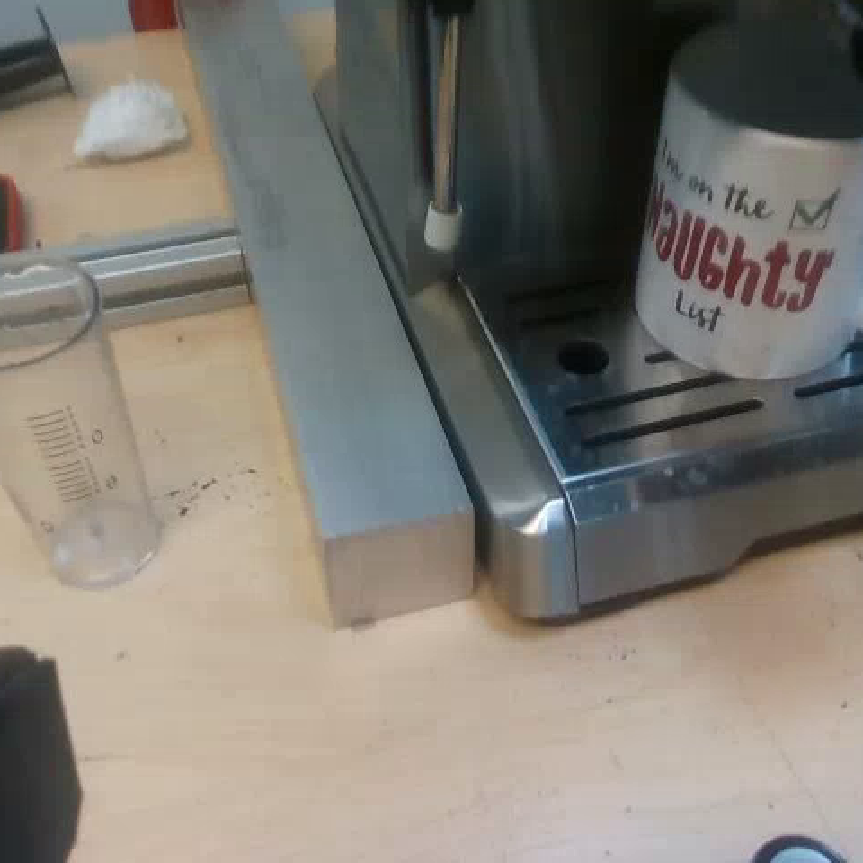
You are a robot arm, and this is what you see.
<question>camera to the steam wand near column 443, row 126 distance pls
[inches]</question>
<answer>14.5 inches</answer>
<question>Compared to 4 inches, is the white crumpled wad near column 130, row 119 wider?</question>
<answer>no</answer>
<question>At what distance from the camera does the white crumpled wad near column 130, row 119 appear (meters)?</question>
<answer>0.583 meters</answer>
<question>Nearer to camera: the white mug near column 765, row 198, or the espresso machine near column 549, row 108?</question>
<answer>the white mug</answer>
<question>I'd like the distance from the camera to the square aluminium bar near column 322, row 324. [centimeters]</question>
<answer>41.6 centimeters</answer>
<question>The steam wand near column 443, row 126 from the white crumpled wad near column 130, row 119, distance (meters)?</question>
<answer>0.279 meters</answer>
